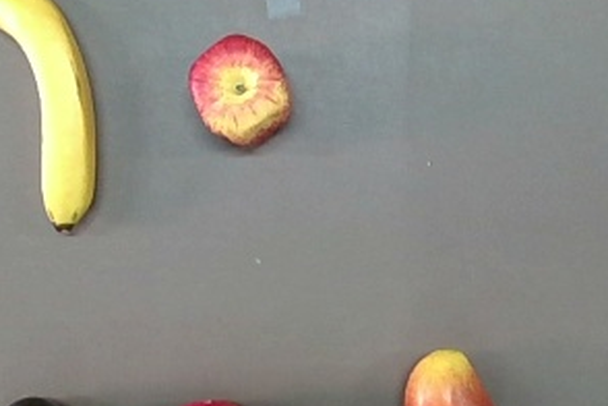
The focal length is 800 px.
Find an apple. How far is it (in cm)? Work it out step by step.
Location: (236, 77)
Opposite edges: (203, 53), (277, 128)
Size in the image = √((277 − 203)² + (128 − 53)²) = 105 px
True size ≈ 6.9 cm
Distance from the camera = focal length × true size / size in the image = 800 × 6.9 / 105 = 52.6 cm
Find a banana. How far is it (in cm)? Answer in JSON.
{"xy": [7, 1], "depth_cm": 55.2}
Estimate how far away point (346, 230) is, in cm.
60.3
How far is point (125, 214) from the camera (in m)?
0.602
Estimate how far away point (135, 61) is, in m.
0.584
